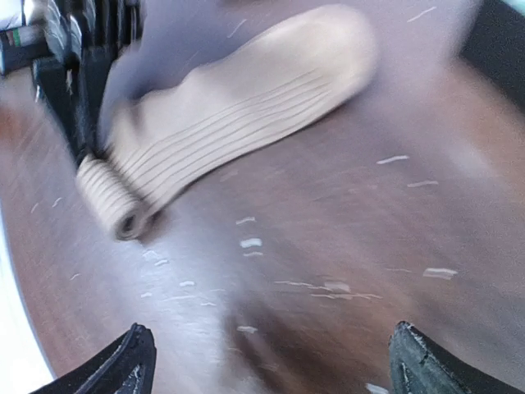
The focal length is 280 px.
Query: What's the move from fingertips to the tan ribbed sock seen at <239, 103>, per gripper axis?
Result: Left: 0.019 metres, up: 0.072 metres, forward: 0.120 metres.
